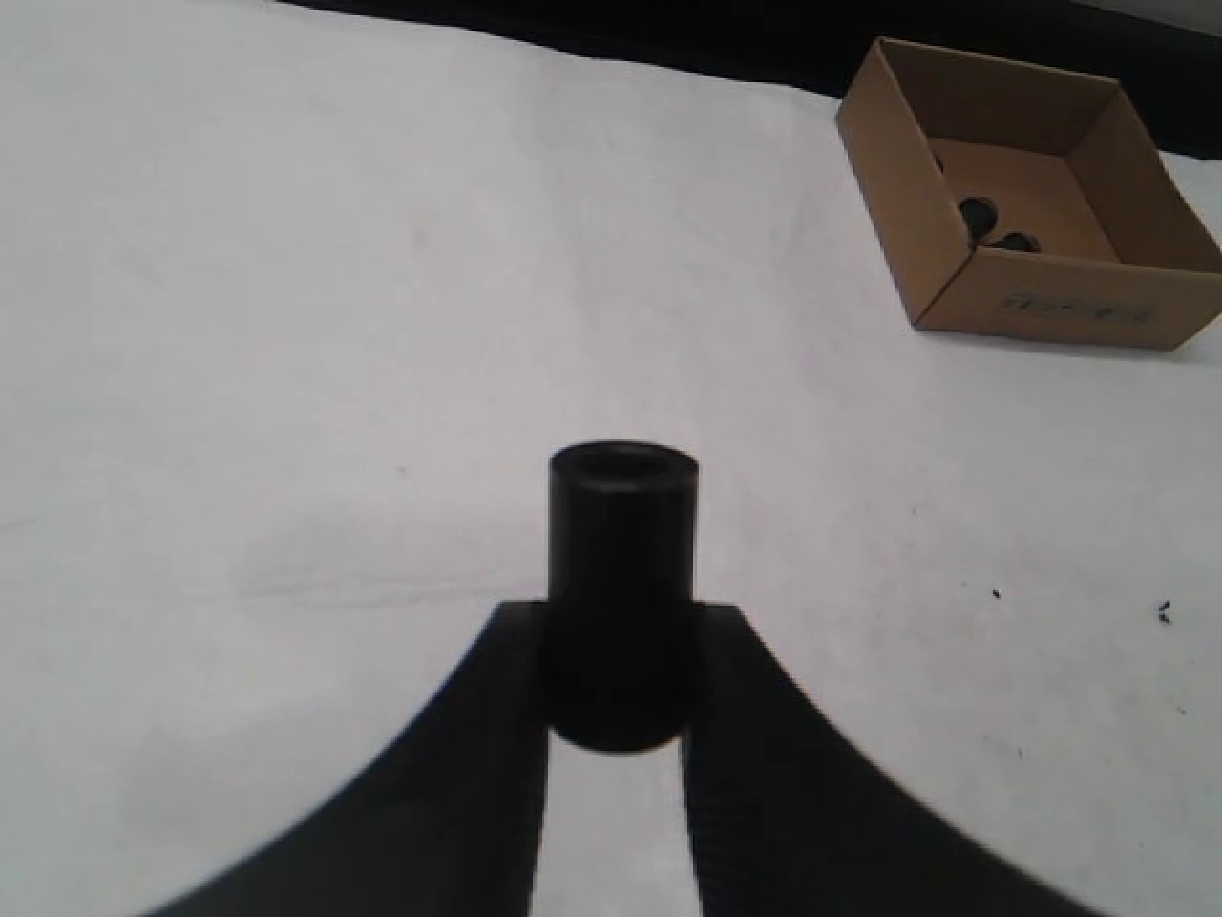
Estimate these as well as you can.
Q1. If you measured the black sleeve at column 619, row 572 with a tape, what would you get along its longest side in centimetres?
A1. approx. 3.9 centimetres

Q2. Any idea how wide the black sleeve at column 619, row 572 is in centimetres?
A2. approx. 1.7 centimetres

